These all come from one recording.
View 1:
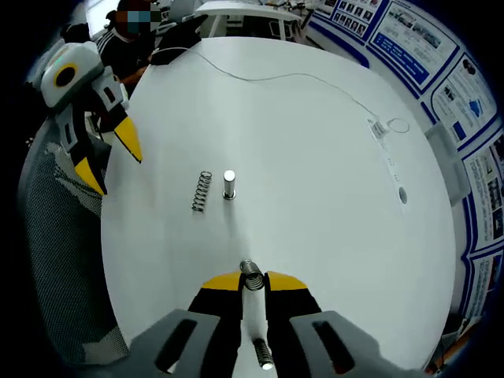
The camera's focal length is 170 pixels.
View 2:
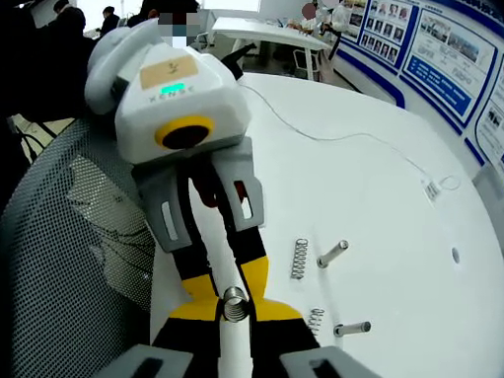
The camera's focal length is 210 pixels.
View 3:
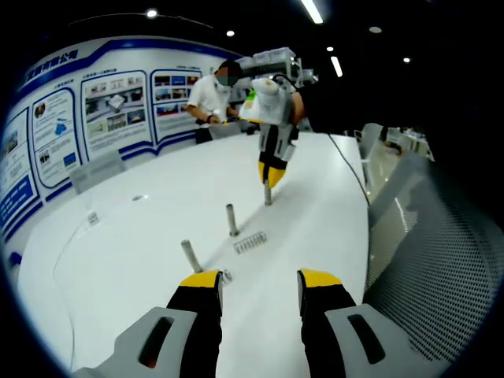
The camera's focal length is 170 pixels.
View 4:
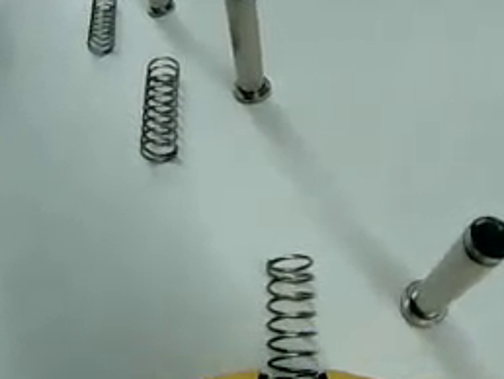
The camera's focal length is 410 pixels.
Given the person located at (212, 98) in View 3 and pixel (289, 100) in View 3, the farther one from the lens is the person located at (212, 98) in View 3.
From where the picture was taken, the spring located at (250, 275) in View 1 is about 4.6 in away.
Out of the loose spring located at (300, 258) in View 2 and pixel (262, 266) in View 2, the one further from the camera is the loose spring located at (300, 258) in View 2.
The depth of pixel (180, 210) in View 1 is 7.9 in.
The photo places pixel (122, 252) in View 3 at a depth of 8.9 in.
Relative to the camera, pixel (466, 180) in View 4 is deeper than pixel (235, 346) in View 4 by 0.9 in.
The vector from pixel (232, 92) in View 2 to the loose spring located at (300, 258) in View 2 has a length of 8.8 in.
